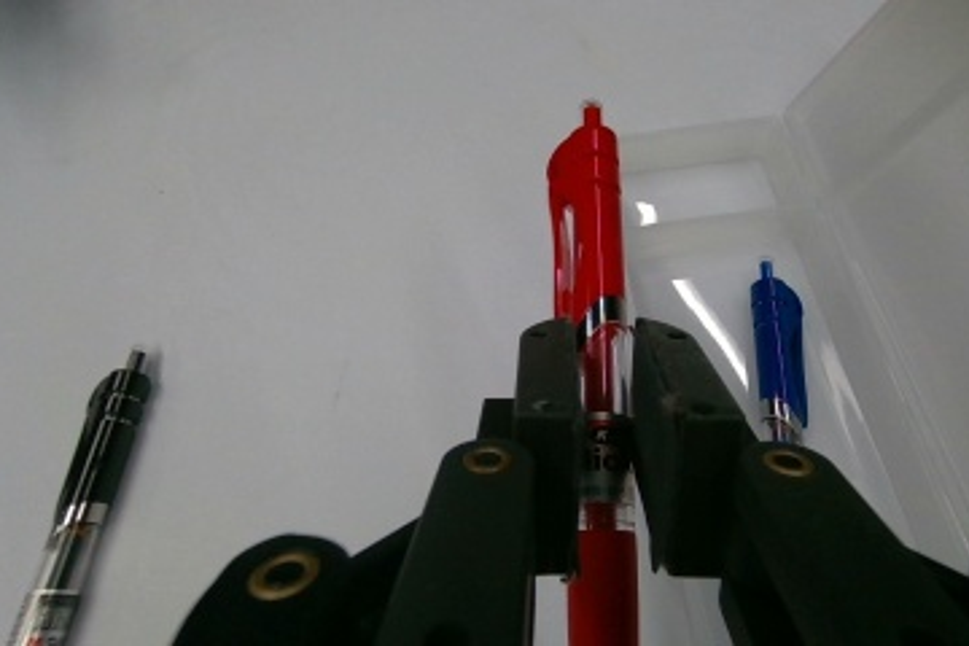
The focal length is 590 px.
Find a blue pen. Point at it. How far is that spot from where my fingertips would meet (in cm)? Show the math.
Where the fingertips would meet: pixel (589, 356), depth ≈ 11.2 cm
Blue pen: pixel (779, 335), depth ≈ 18.7 cm
Forward = object depth − fingertip depth = 18.7 − 11.2 = 7.5 cm
Right of the fingertips ≈ 6.7 cm
Down from the fingertips ≈ -0.3 cm
Straight-line distance = √(forward² + right² + down²) = √(7.5² + 6.7² + (-0.3)²) = 10.1 cm
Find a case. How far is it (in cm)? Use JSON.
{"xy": [943, 243], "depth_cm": 17.3}
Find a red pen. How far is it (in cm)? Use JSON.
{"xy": [590, 230], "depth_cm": 10.3}
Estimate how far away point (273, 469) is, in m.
0.19
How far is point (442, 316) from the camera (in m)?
0.21
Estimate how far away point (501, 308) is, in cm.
20.9
